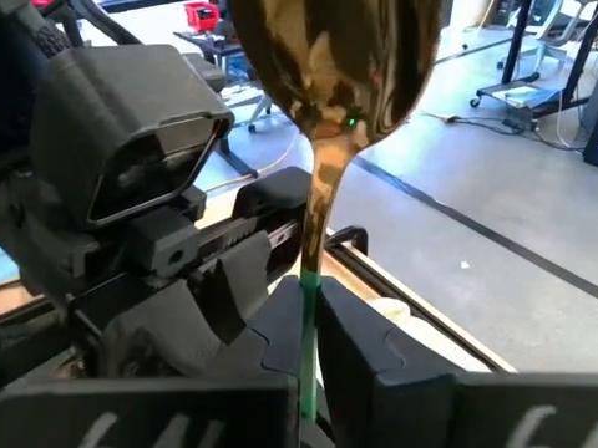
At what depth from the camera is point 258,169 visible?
9.081ft

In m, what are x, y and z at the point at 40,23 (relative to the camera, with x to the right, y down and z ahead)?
(-0.093, -0.072, 0.138)

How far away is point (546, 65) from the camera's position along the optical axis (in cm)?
369.0

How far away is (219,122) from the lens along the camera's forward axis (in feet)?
0.446

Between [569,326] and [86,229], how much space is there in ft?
6.237

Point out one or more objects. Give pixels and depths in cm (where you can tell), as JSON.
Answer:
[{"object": "gold spoon", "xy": [335, 62], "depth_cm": 8.7}, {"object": "green handle", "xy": [307, 316]}]

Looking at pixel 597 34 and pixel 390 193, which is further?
pixel 597 34

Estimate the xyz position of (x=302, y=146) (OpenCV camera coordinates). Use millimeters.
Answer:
(19, -581, 3031)

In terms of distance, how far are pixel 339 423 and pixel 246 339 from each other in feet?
0.088

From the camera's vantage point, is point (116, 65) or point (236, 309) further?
point (236, 309)

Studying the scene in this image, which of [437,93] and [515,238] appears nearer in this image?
[515,238]

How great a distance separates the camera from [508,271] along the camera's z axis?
6.114 feet

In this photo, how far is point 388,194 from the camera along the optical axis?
242.6 cm

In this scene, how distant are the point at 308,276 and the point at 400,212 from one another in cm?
224.7

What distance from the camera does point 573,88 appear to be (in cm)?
304.9

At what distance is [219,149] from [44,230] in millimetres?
2994

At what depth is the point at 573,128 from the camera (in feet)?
9.719

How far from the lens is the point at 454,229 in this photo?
6.985 ft
